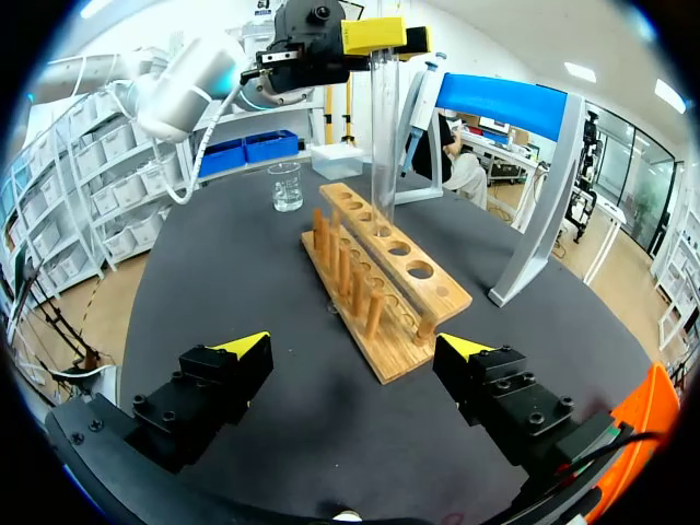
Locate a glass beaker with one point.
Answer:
(287,185)

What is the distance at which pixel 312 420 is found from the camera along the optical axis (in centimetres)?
15.4

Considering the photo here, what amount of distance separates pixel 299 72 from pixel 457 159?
1705 mm

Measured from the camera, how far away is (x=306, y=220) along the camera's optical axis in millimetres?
404

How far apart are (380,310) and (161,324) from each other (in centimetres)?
27.9

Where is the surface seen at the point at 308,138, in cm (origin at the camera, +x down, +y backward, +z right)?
(-122.3, -216.3, -47.7)

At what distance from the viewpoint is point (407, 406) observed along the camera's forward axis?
0.537 feet

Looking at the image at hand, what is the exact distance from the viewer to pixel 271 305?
25.2 cm

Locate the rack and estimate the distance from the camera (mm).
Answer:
(385,281), 266 mm

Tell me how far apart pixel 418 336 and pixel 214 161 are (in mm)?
1776

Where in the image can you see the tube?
(383,132)

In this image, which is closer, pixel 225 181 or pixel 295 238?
pixel 295 238

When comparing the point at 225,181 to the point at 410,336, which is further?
the point at 225,181

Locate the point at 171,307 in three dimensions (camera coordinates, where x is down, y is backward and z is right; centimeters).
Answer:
(7.2, -23.5, -25.0)

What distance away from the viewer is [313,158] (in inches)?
23.77

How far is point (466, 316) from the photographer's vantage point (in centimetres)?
23.7

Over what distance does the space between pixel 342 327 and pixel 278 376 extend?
0.276 ft

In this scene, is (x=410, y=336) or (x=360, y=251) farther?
(x=360, y=251)

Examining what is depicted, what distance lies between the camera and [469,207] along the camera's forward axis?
0.456 m

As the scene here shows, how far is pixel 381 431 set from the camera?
14.6cm
